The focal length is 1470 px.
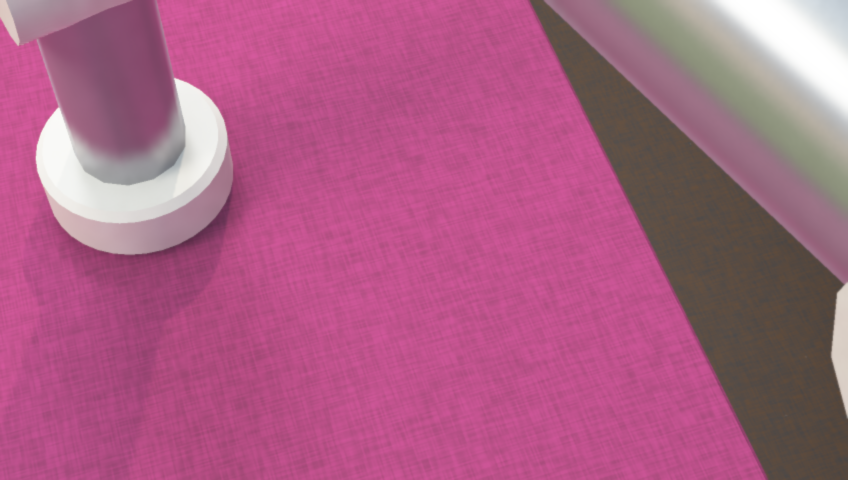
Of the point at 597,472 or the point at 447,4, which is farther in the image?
the point at 447,4

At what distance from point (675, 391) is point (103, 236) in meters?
0.287

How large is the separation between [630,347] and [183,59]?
0.975 ft

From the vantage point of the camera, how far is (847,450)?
5.201 ft

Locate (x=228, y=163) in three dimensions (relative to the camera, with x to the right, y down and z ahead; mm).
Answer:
(-99, -39, 747)

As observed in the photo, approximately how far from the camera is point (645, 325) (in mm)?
713

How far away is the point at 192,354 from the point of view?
707mm

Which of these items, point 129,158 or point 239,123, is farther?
point 239,123

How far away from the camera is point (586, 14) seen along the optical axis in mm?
280

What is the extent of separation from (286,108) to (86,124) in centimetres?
13.7

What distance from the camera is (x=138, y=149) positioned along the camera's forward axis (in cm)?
70.2

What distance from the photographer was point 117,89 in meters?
0.665

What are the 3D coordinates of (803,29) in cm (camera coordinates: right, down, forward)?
(6.4, -3.5, 24.8)

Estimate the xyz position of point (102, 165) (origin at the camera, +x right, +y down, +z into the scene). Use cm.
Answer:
(-15.5, -3.6, 71.0)

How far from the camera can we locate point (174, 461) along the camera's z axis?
2.213ft

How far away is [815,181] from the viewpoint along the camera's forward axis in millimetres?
251

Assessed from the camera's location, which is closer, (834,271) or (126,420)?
(834,271)

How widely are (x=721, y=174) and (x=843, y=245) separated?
5.172 feet

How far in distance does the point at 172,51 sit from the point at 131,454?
247mm

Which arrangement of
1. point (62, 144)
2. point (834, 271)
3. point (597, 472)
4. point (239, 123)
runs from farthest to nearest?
point (239, 123)
point (62, 144)
point (597, 472)
point (834, 271)

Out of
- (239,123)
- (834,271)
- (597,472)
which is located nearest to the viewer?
(834,271)

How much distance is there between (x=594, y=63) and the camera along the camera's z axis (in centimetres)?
190.4

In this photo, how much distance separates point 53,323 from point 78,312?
0.013m
